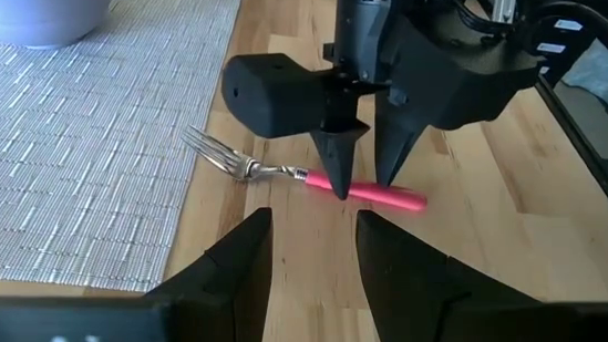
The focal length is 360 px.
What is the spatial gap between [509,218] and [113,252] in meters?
0.297

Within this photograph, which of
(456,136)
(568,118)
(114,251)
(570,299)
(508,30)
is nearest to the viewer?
(508,30)

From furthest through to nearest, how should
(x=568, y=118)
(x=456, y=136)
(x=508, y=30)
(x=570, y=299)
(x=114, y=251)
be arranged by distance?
(x=568, y=118) > (x=456, y=136) > (x=570, y=299) > (x=114, y=251) > (x=508, y=30)

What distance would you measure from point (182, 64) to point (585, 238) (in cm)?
39.1

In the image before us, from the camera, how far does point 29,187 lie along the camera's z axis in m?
0.244

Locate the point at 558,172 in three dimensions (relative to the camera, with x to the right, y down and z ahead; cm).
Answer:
(23.6, 0.1, 34.0)

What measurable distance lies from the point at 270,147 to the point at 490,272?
19.1cm

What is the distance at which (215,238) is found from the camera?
243 mm

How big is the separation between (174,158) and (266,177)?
7.5cm

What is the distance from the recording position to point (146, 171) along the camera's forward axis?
27.0 cm

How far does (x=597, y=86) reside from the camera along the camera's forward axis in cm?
255.6

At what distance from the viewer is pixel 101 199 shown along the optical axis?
0.247 metres

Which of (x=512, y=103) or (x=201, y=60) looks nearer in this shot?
(x=201, y=60)

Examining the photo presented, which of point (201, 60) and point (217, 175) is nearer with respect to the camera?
point (217, 175)

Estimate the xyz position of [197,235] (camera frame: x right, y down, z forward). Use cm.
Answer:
(-7.3, 4.4, 24.2)

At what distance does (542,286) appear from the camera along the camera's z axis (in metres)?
0.259

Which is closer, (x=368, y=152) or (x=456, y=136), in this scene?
(x=368, y=152)

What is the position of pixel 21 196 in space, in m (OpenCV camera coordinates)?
(-0.197, 0.018, 0.239)

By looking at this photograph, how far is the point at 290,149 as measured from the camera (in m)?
0.307

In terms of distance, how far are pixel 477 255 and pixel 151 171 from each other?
252 mm

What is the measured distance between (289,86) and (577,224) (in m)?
0.275

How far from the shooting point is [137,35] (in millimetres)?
382

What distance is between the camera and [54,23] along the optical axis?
0.304 m
